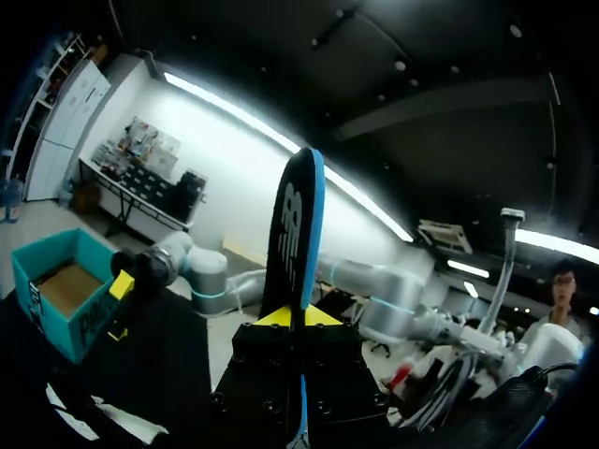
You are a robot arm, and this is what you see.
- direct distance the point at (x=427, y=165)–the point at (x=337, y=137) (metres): 1.5
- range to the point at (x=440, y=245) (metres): 3.5
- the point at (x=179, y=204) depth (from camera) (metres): 2.3
